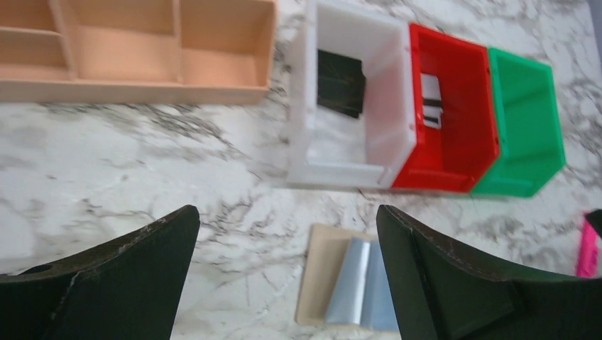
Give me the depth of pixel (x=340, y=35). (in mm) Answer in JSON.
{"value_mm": 344}
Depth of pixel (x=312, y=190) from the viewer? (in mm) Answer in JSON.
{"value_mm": 345}
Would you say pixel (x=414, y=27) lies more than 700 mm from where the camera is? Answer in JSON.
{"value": false}
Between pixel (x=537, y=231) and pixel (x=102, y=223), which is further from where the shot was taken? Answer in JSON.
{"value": "pixel (x=537, y=231)"}
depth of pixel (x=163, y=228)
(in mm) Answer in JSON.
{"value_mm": 110}
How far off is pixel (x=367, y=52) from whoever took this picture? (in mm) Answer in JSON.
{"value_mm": 373}
